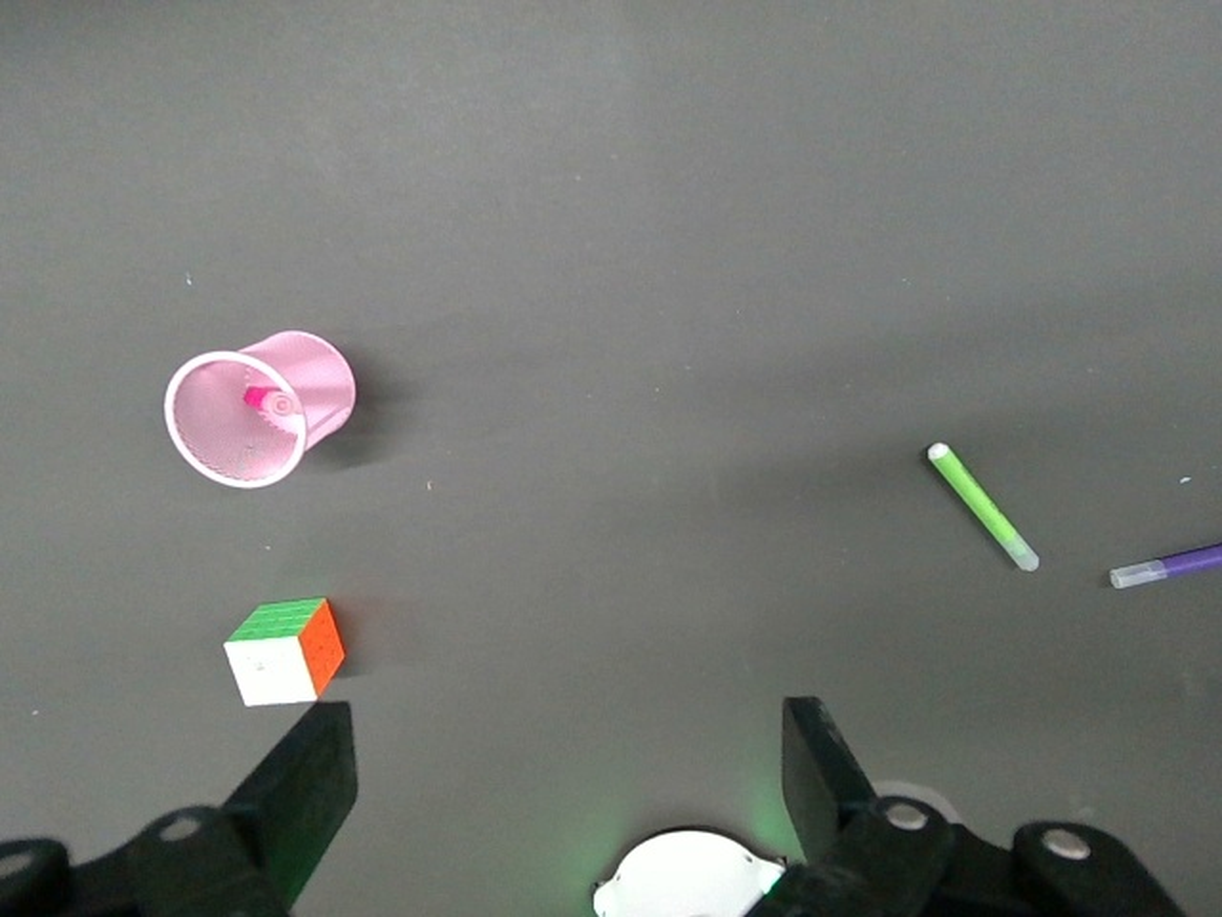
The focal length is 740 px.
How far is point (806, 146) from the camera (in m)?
0.485
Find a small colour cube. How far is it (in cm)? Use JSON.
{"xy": [287, 650], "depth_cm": 57.0}
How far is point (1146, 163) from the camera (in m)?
0.481
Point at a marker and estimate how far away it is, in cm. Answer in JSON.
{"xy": [944, 457], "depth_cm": 54.2}
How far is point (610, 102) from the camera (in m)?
0.480
